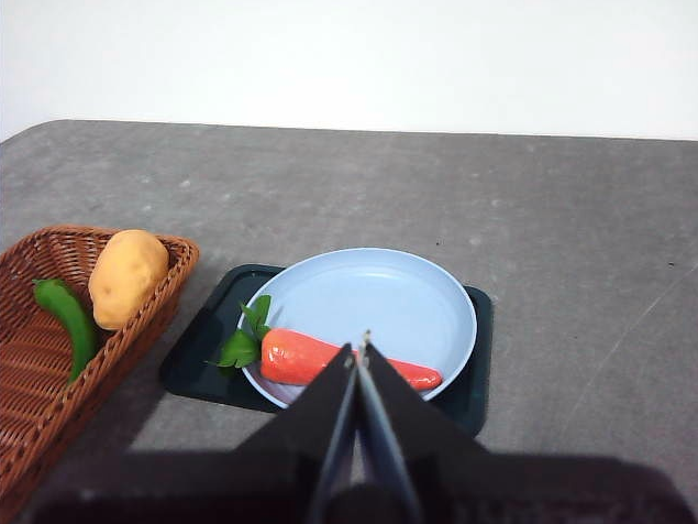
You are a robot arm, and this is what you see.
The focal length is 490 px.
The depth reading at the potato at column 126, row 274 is 42.0 centimetres.
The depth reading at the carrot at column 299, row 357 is 37.2 centimetres.
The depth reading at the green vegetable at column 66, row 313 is 43.7 centimetres.
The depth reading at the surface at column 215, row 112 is 84.7 centimetres.
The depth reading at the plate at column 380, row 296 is 46.1 centimetres.
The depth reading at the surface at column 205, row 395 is 39.7 centimetres.
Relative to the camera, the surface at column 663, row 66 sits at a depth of 62.8 centimetres.
